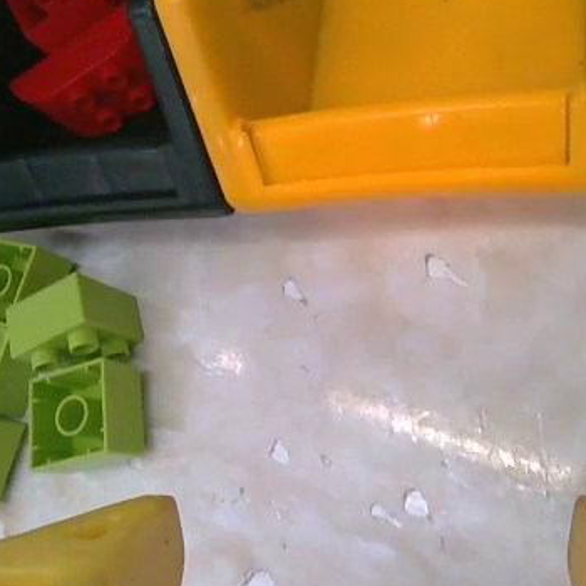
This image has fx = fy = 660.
### To drop the green lego at <87, 407> out of the shot soonest, which way should the camera pan, left or right?
1: left
2: right
2

### Should someone behind the camera, looking the same way, grab the green lego at <87, 407> with their left or right hand if they want to reach across their body?
1: left
2: right
2

